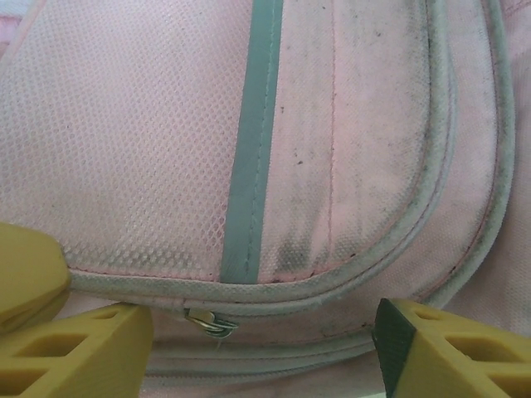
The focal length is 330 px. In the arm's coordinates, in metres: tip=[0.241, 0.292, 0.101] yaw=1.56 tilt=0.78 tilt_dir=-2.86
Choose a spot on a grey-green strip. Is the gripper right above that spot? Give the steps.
Grey-green strip: at (244, 221)
Where the gripper would land: (265, 314)
Error right in the picture ≈ -0.001 m
Error up in the picture ≈ 0.025 m
Picture right, in the arm's axes = (cos(yaw), sin(yaw)) = (cos(1.56), sin(1.56)) = (0.011, 1.000)
Picture up, in the arm's axes = (-sin(yaw), cos(yaw)) = (-1.000, 0.011)
Move = error right × picture right + error up × picture up = -0.001 × (0.011, 1.000) + 0.025 × (-1.000, 0.011) = (-0.025, -0.001) m
New position = tip + move = (0.241, 0.292) + (-0.025, -0.001) = (0.216, 0.291) m
Distance to move = √((-0.025)² + (-0.001)²) = 0.025 m
Lined up (within 0.02 m)? 0.025 ≥ 0.02, so no
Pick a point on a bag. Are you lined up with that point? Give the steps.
Bag: at (369, 134)
Where the gripper would land: (265, 314)
Error right in the picture ≈ 0.033 m
Error up in the picture ≈ 0.053 m
Picture right, in the arm's axes = (cos(yaw), sin(yaw)) = (cos(1.56), sin(1.56)) = (0.011, 1.000)
Picture up, in the arm's axes = (-sin(yaw), cos(yaw)) = (-1.000, 0.011)
Move = error right × picture right + error up × picture up = 0.033 × (0.011, 1.000) + 0.053 × (-1.000, 0.011) = (-0.053, 0.034) m
New position = tip + move = (0.241, 0.292) + (-0.053, 0.034) = (0.188, 0.326) m
Distance to move = √((-0.053)² + 0.034²) = 0.063 m
Lined up (within 0.02 m)? 0.063 ≥ 0.02, so no
